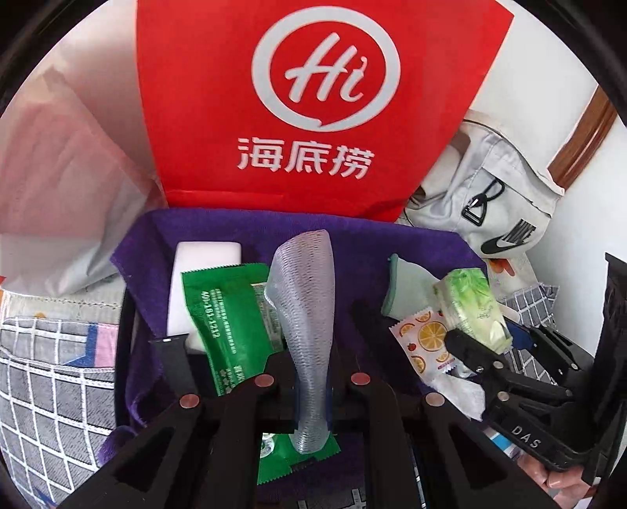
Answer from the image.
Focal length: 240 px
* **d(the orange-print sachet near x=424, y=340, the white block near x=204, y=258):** 0.19 m.
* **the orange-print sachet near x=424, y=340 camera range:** 0.18 m.
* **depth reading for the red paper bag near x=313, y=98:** 0.12 m.
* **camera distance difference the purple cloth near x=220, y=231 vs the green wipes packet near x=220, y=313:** 0.06 m.
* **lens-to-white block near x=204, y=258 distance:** 0.16 m.
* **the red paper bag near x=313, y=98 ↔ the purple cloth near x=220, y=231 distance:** 0.12 m.
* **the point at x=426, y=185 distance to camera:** 0.22 m.
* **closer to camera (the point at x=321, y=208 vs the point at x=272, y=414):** The point at x=272, y=414.
